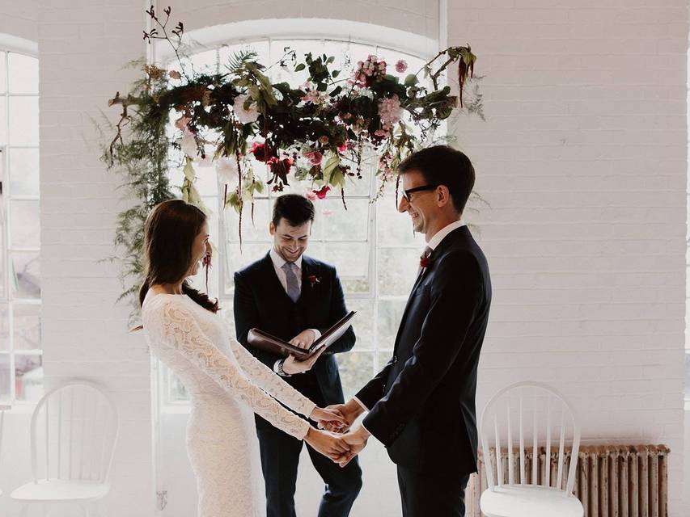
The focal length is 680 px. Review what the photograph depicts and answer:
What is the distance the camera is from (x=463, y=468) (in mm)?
2315

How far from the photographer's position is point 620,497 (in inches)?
142

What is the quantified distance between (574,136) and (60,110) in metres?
2.77

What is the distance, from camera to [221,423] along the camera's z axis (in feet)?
7.68

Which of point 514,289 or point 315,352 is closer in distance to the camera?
point 315,352

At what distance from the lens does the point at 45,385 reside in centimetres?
370

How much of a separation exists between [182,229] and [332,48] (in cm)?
226

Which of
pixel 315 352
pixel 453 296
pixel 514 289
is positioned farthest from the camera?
pixel 514 289

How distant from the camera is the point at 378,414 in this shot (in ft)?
7.75

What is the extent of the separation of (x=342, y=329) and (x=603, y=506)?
1.72 metres

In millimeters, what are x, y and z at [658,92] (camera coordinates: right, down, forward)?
(1670, -887, 3675)

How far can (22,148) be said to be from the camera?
4.20m

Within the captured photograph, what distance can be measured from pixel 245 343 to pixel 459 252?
128cm

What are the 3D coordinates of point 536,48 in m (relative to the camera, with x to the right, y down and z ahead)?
(1.02, -1.12, 3.66)

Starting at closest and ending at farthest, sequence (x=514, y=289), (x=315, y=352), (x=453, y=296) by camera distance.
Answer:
1. (x=453, y=296)
2. (x=315, y=352)
3. (x=514, y=289)

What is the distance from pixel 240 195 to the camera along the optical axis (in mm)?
3156

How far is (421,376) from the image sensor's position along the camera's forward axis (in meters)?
2.28

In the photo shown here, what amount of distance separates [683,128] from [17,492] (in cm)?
390

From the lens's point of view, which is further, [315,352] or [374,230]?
[374,230]

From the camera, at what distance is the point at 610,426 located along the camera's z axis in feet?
12.2

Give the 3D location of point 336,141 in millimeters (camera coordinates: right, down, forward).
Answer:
(-37, -529, 3082)

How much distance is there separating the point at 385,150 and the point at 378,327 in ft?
4.42
